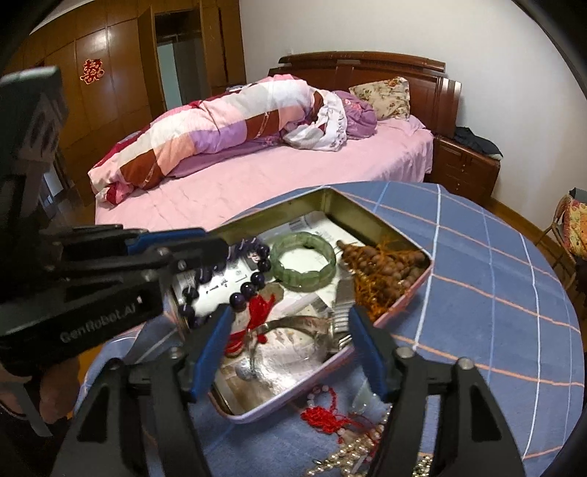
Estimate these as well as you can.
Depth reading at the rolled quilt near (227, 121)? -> ~29.6 inches
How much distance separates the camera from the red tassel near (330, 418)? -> ~4.6 inches
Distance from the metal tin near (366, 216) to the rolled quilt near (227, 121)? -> ~30.6 inches
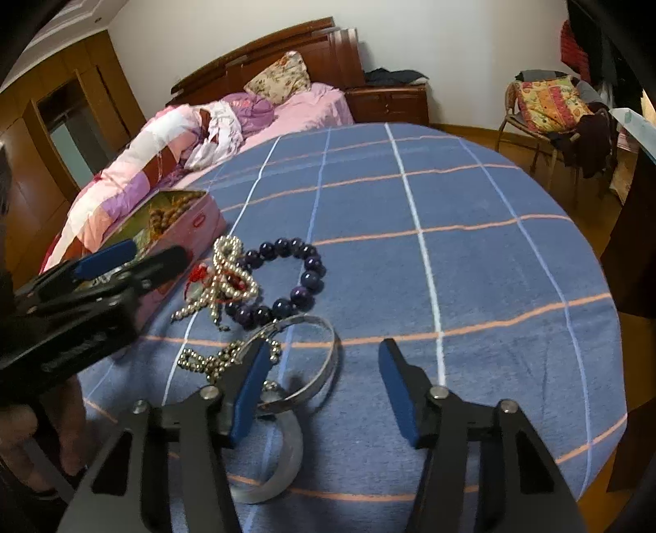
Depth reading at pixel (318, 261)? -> ~7.1 inches
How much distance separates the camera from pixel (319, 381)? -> ~4.9 inches
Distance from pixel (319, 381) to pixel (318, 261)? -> ~3.5 inches
